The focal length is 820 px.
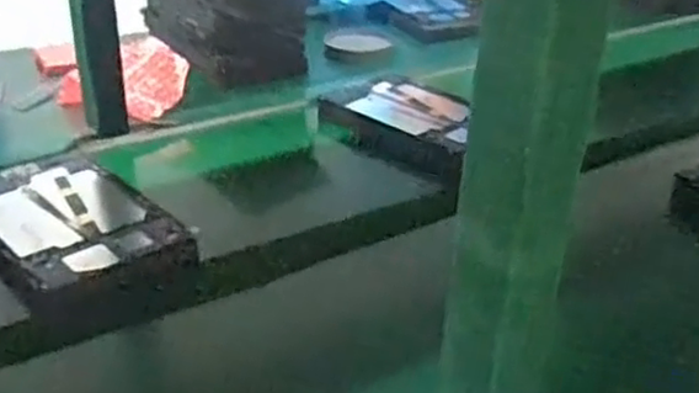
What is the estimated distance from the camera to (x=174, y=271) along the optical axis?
788mm

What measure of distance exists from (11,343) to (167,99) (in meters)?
0.440

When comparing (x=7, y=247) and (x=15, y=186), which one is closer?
(x=7, y=247)

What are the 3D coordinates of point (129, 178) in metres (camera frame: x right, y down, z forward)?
(-0.271, -0.023, 1.021)

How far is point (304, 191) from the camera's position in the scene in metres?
1.259

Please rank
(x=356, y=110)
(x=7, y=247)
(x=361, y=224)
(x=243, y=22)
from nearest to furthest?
(x=7, y=247), (x=361, y=224), (x=356, y=110), (x=243, y=22)

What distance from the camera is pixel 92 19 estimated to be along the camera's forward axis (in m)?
0.938

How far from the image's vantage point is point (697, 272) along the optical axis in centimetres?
57.4

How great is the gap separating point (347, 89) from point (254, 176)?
19.1 cm

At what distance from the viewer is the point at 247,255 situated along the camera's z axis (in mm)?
823

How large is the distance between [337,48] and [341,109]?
25.4 cm

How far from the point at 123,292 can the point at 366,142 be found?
428 millimetres

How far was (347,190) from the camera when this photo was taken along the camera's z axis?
1.271 metres

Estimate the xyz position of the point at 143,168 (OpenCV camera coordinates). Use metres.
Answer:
(-0.264, -0.036, 1.059)

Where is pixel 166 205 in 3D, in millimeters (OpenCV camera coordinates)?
(-243, 12, 1096)

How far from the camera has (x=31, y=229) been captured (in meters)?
0.797

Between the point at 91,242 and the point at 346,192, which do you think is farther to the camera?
the point at 346,192

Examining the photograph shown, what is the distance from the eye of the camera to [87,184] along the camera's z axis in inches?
35.55

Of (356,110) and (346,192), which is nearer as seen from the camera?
(356,110)

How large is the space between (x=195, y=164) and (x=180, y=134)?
6.7 cm

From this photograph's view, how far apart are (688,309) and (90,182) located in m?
0.628

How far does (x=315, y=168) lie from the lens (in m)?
1.256

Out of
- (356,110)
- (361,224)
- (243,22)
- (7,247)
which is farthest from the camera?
(243,22)
